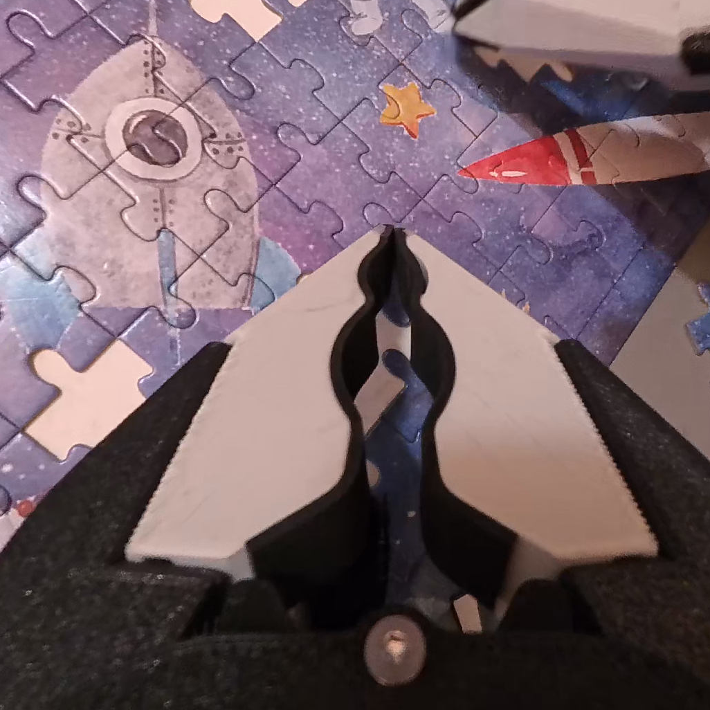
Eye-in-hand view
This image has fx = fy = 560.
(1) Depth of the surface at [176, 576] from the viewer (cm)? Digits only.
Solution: 6.7
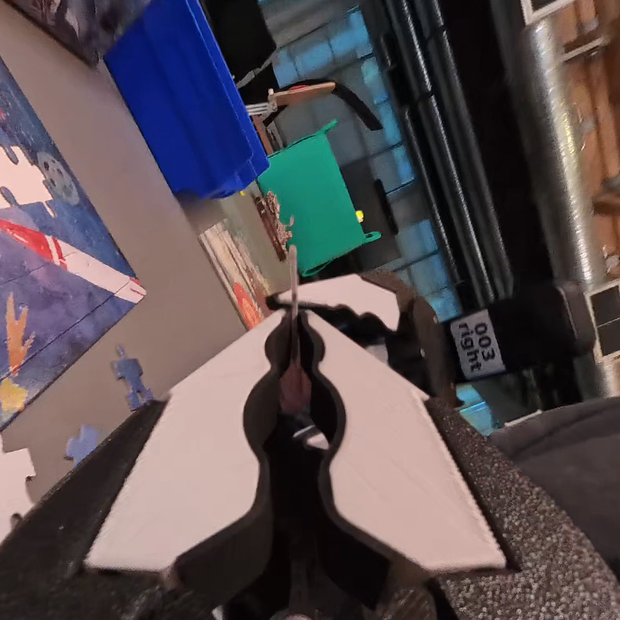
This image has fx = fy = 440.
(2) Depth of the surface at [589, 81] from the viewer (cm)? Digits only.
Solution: 386.8
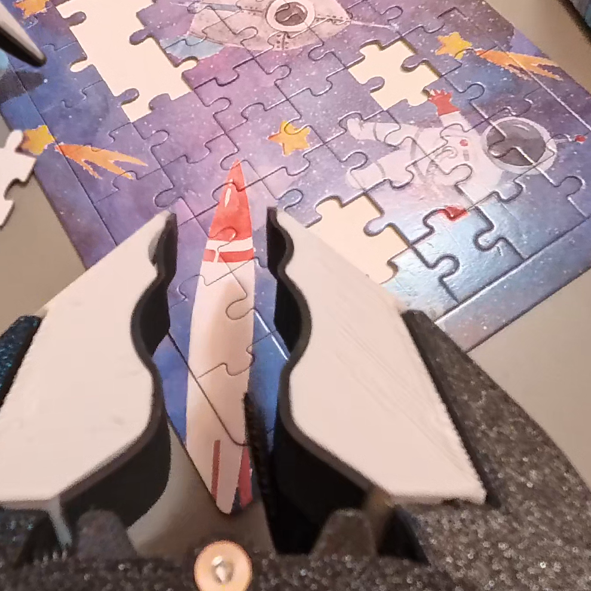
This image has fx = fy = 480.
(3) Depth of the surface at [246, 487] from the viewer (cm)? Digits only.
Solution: 15.9
